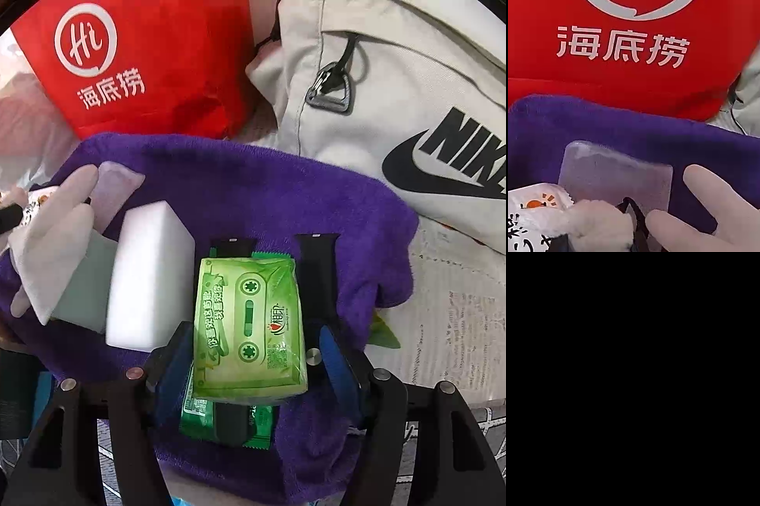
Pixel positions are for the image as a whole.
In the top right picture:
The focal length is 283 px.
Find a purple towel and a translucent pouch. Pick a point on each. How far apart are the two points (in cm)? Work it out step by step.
Purple towel: at (740, 144), depth ≈ 24.1 cm
Translucent pouch: at (616, 176), depth ≈ 22.2 cm
Gap in the image plane ≈ 12.3 cm
Depth gap = 24.1 − 22.2 = 1.9 cm
Straight-line distance = √(gap in the image plane² + depth gap²) = √(12.3² + 1.9²) = 12.4 cm
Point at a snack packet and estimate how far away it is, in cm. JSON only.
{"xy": [520, 231], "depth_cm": 14.9}
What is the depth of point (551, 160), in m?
0.222
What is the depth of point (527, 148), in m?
0.210
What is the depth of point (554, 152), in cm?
22.4
